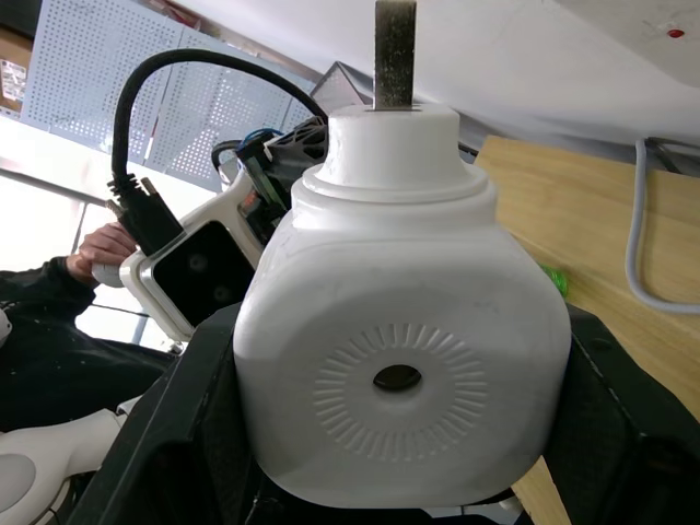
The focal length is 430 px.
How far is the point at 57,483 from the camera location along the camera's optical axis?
27.5 cm

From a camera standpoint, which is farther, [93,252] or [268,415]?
[93,252]

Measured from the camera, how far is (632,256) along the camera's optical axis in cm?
33.0

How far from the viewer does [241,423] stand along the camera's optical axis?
75 mm

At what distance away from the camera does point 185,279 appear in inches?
6.58

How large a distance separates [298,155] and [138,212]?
6.6 centimetres

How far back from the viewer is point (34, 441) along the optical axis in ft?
0.95

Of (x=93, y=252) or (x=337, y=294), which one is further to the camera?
(x=93, y=252)

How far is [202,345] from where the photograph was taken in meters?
0.07

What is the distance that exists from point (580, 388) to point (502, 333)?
17mm

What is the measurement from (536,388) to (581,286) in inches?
13.73

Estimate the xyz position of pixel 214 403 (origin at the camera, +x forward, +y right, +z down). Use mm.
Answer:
(63, -20, 20)

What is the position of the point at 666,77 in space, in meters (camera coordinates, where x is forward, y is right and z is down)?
(0.268, 0.198, -0.118)

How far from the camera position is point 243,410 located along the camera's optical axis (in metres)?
0.07

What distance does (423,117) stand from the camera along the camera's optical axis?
0.07 meters

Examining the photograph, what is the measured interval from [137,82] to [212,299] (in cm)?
8.6

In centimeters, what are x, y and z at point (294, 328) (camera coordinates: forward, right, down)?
(6.6, -0.9, 1.0)

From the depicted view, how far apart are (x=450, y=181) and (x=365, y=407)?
4.1 centimetres

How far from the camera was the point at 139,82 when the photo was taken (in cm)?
15.7

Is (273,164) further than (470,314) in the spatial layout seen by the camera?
Yes

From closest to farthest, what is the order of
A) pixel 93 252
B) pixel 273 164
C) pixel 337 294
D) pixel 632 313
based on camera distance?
pixel 337 294, pixel 273 164, pixel 632 313, pixel 93 252

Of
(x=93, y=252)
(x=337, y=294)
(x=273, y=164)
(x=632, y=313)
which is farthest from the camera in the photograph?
(x=93, y=252)

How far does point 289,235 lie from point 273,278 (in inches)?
0.45
